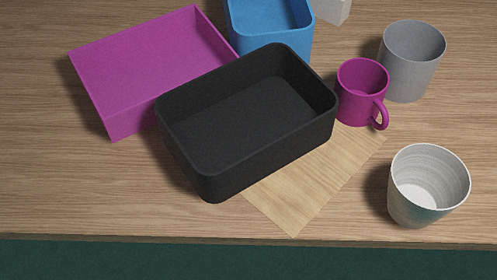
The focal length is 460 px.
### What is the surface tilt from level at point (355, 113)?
90 degrees

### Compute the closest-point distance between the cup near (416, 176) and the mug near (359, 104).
0.07 meters

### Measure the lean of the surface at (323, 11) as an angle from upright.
0 degrees

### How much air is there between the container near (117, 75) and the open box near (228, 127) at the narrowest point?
0.01 meters

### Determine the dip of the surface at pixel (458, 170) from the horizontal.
83 degrees

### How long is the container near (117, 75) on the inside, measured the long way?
0.23 meters

